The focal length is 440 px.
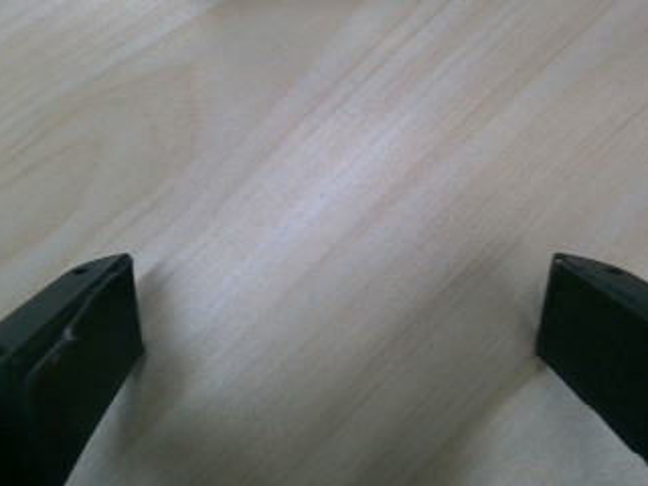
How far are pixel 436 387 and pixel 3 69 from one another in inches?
5.26

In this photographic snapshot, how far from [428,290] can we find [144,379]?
6.7cm

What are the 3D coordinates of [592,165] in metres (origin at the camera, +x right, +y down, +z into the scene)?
(0.068, -0.020, 0.115)

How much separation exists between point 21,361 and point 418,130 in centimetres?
9.7

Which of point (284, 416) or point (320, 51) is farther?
point (320, 51)

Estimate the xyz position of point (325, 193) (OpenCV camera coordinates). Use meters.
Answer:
(0.000, -0.012, 0.108)

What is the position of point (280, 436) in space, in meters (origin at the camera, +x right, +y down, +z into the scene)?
(-0.009, 0.042, 0.094)

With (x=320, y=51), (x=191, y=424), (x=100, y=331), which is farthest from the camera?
(x=320, y=51)

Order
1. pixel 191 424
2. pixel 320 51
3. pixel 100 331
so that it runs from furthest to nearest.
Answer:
pixel 320 51
pixel 191 424
pixel 100 331

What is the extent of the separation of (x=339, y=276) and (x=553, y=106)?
0.073m

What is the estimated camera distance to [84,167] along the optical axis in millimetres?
104

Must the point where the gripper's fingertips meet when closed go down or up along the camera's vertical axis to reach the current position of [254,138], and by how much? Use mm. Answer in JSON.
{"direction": "up", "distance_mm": 34}

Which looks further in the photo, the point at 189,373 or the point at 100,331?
the point at 189,373

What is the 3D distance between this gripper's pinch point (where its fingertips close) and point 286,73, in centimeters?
5.3

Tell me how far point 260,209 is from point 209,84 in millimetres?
37

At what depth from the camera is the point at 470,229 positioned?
0.108 meters

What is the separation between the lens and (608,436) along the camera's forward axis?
10.0 cm

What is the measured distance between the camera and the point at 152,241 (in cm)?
10.1

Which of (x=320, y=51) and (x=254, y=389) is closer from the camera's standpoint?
(x=254, y=389)

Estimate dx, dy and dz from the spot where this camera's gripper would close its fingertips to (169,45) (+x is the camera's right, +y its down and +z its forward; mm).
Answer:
(-43, -60, 0)

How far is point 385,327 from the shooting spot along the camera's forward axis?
0.332ft

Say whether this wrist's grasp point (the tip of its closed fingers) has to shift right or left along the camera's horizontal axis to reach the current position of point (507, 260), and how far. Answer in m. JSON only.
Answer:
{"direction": "right", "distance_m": 0.041}

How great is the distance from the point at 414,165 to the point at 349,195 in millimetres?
18

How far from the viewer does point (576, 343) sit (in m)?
0.080

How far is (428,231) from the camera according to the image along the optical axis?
0.107 metres

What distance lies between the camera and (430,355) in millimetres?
101

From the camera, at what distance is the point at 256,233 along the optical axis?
10.4 centimetres
